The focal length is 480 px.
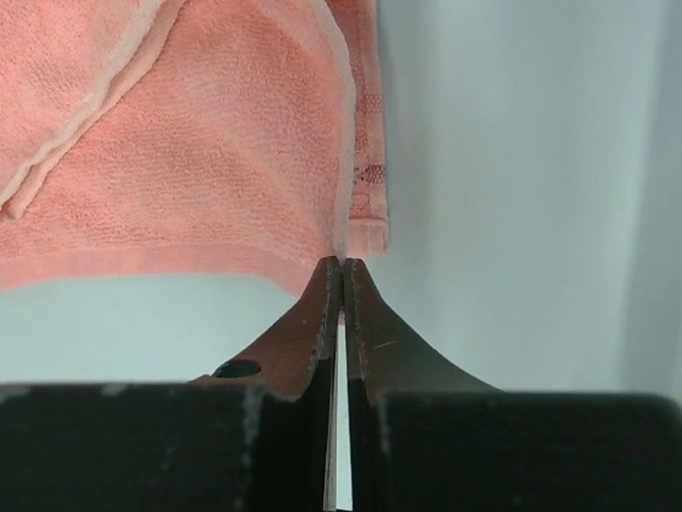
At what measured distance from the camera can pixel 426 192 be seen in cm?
22.6

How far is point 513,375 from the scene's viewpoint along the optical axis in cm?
23.2

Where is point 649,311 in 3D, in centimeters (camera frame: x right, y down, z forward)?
(13.7, 2.4, 21.1)

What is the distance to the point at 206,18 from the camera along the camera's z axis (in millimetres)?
202

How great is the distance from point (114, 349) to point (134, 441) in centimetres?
27.6

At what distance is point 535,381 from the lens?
23.0cm

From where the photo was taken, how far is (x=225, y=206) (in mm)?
220

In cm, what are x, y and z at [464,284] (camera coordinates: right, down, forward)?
(6.0, 1.3, 23.0)

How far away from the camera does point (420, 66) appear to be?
0.22 m

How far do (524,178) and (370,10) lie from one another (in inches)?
3.82

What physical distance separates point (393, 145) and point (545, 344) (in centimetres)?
11.8

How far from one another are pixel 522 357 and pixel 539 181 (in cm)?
8.3

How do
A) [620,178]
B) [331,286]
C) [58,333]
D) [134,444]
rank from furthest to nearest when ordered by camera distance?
[58,333] → [620,178] → [331,286] → [134,444]

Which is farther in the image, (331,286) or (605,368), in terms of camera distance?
(605,368)

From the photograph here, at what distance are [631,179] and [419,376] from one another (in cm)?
17.7

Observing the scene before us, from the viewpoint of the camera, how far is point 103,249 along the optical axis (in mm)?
237

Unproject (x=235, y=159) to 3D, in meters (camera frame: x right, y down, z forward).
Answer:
(-0.045, -0.043, 0.214)

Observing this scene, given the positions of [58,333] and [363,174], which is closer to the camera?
[363,174]

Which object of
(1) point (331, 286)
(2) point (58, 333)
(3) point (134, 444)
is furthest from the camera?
(2) point (58, 333)

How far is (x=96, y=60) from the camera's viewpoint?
0.21 meters

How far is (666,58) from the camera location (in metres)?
0.19

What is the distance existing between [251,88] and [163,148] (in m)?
0.05
